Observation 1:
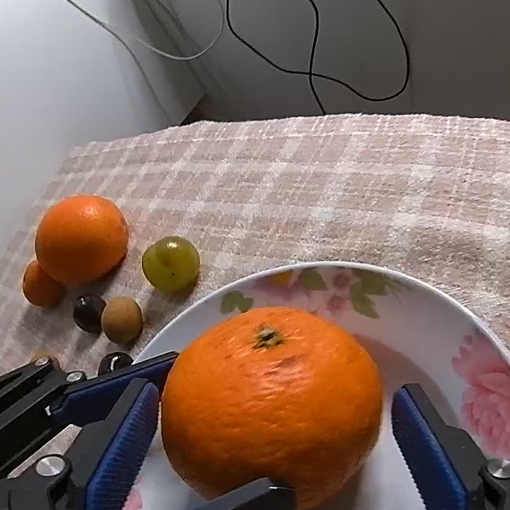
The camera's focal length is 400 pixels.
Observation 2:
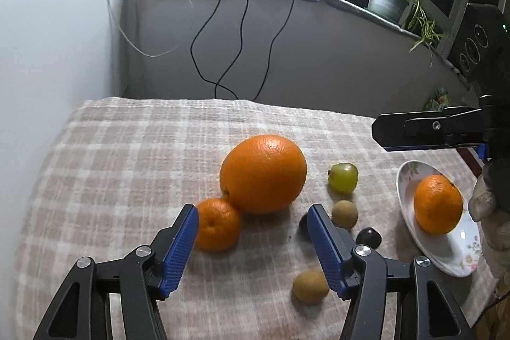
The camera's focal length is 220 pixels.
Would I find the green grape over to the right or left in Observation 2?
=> right
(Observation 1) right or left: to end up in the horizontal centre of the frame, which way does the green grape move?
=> right
